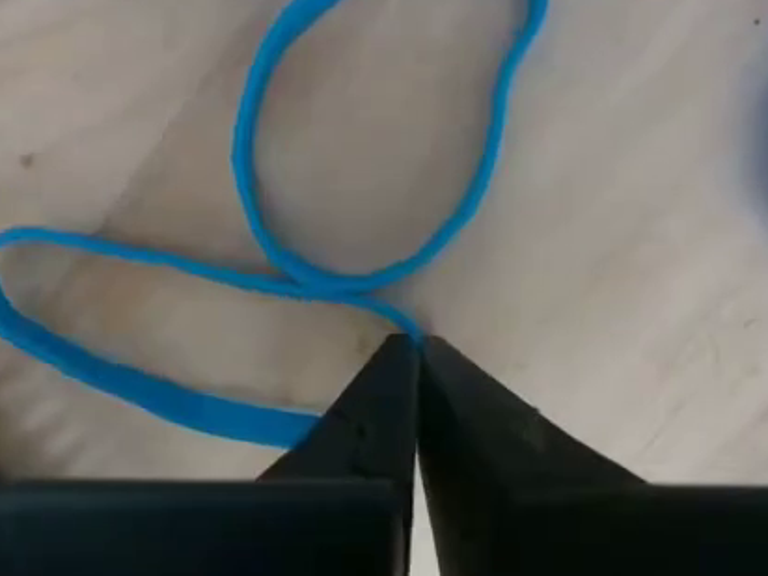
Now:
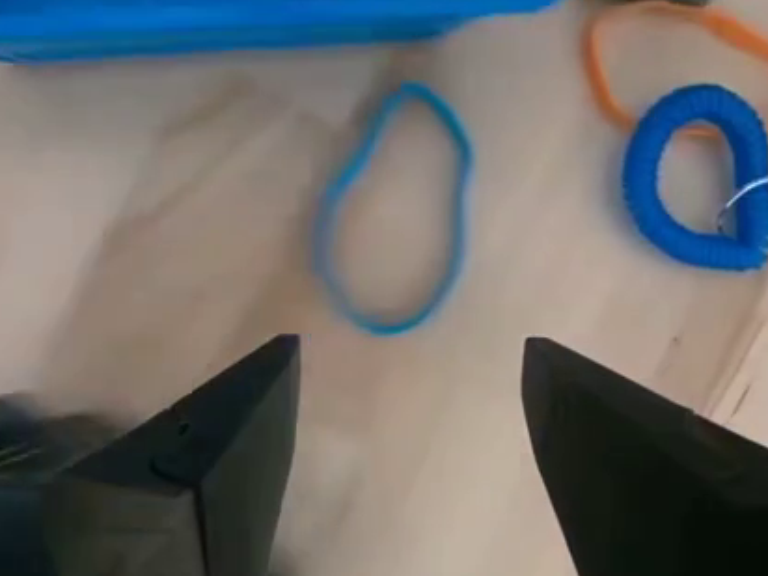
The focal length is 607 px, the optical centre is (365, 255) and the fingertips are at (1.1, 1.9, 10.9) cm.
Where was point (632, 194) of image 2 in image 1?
out of view
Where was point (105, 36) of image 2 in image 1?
out of view
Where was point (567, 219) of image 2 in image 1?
[685, 153]
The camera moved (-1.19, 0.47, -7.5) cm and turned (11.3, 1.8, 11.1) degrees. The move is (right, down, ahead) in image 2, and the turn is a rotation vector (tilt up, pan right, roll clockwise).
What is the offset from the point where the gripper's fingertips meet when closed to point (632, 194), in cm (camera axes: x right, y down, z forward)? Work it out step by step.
In image 1: out of view, so can't triangulate
Depth by eye ≈ 17.4 cm
Right of the camera = (x - centre x) * depth / focal length = (632 - 365) * 17.4 / 607 = 7.7 cm
Down from the camera = (y - centre y) * depth / focal length = (194 - 255) * 17.4 / 607 = -1.7 cm
Offset = (right, down, depth) - fingertips = (7.7, -1.7, 17.4) - (1.1, 1.9, 10.9) = (6.6, -3.6, 6.5) cm
Is that point where the fingertips would close? no
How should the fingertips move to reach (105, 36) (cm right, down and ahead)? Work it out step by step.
In image 1: out of view, so can't triangulate
Depth by eye ≈ 12.5 cm
Right of the camera = (x - centre x) * depth / focal length = (105 - 365) * 12.5 / 607 = -5.4 cm
Down from the camera = (y - centre y) * depth / focal length = (36 - 255) * 12.5 / 607 = -4.5 cm
Offset = (right, down, depth) - fingertips = (-5.4, -4.5, 12.5) - (1.1, 1.9, 10.9) = (-6.5, -6.4, 1.6) cm
Is that point where the fingertips would close? no
